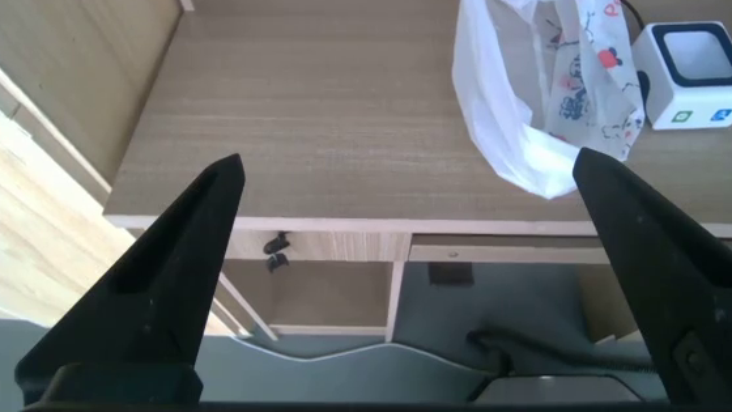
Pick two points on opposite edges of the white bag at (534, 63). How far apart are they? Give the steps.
Real span ≈ 19.5 cm
Opposite edges: (454, 80), (629, 43)
Apparent span = √((629 - 454)² + (80 - 43)²) = 179 px
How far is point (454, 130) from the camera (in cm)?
48.0
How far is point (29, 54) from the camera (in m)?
0.35
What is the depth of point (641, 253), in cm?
9.5
